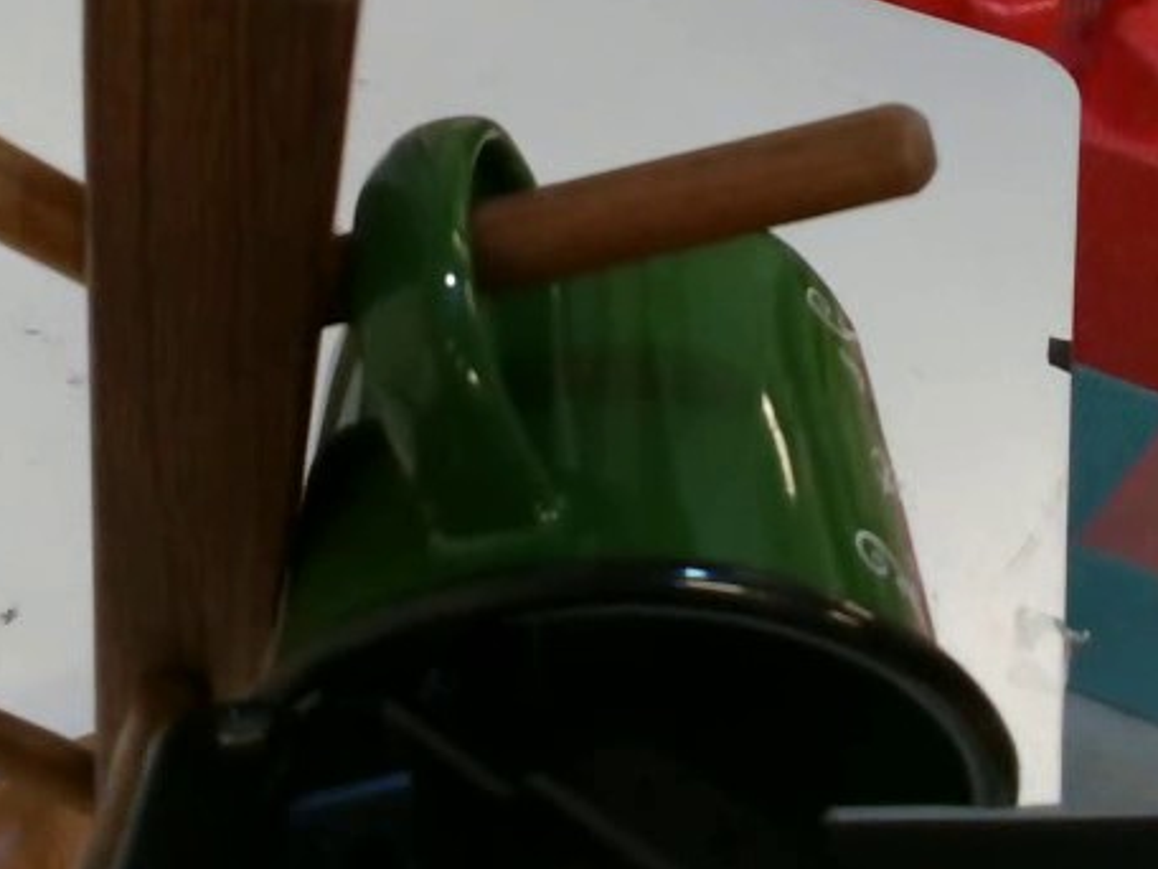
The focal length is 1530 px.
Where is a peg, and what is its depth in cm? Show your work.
Location: (697, 199)
Endpoints: (475, 250), (933, 142)
Size in the image = √((933 − 475)² + (250 − 142)²) = 471 px
Actual size ≈ 4.5 cm
Distance = focal length × actual size / size in the image = 1530 × 4.5 / 471 = 14.6 cm
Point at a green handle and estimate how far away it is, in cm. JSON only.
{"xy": [448, 329], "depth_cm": 14.6}
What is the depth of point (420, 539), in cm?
15.7
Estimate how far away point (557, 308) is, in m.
0.172
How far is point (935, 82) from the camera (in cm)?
67.4
